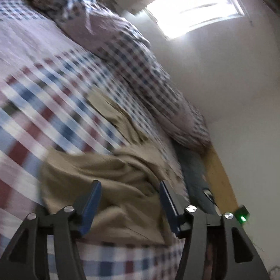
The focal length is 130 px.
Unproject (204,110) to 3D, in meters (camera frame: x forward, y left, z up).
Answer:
(1.471, -0.799, 0.372)

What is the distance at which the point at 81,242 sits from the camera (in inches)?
4.19

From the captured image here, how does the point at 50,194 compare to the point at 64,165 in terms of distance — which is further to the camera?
the point at 64,165

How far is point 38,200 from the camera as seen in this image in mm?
92

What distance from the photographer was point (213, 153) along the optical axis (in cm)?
127.8

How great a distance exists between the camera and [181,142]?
3.677 ft

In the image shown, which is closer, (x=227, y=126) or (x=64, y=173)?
(x=64, y=173)

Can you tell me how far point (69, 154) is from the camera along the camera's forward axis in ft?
0.57

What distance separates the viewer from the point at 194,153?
1.20 m

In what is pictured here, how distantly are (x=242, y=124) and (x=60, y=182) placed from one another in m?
1.82

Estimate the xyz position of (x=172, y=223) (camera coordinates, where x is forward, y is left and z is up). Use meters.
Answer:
(0.075, -0.023, -0.055)

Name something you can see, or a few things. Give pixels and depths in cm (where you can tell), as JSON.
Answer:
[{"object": "tan garment", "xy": [110, 172], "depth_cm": 19.0}, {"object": "rolled quilt", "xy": [132, 65], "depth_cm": 61.5}, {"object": "bed", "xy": [13, 103]}]

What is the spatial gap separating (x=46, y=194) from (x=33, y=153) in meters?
0.05

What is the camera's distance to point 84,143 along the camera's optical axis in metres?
0.22

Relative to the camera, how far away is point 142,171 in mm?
224

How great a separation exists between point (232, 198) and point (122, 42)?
4.595 feet

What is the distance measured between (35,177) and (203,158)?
1.45 metres
